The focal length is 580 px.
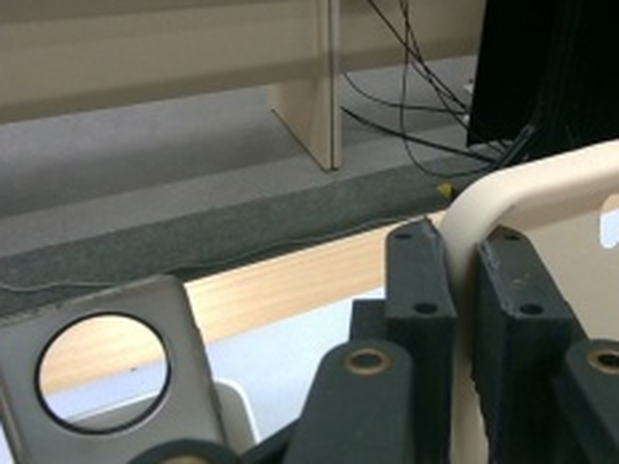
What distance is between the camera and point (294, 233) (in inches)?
66.47

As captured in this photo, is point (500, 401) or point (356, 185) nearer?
point (500, 401)

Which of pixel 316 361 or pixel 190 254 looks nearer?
pixel 316 361

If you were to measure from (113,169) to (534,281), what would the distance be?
2094 millimetres

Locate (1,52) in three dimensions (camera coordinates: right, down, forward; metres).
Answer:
(-0.712, -0.424, 1.487)

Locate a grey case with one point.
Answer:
(100, 401)

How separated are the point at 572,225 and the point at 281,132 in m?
2.120

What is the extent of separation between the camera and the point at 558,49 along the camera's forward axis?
1.373 meters

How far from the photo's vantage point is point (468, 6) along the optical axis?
1742mm

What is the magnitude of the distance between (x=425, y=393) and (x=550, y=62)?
1533 millimetres

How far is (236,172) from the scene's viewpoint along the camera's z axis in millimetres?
1987

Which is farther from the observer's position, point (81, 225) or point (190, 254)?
point (81, 225)

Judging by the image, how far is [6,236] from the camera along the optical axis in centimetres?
176.6

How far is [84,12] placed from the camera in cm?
148.3

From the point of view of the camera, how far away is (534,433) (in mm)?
75

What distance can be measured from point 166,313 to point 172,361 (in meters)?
0.022

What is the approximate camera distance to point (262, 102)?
7.991ft

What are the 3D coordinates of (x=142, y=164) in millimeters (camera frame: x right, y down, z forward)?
(-548, -230, 2065)
